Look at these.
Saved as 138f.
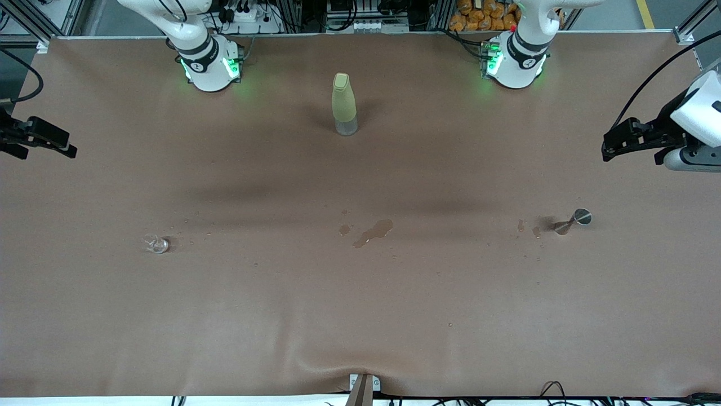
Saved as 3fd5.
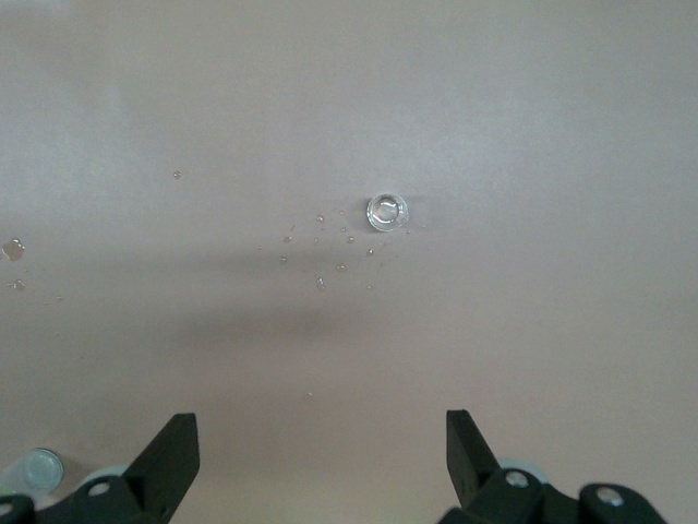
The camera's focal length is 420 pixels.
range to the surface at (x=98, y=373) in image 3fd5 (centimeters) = 65.0
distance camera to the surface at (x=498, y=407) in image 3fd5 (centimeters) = 63.7
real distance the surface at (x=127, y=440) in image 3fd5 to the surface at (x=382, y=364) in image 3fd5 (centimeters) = 42.6
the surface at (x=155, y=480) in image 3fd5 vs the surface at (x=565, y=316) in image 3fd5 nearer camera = surface at (x=155, y=480) in image 3fd5
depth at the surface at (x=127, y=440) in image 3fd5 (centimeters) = 66.6
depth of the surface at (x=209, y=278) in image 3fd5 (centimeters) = 61.9
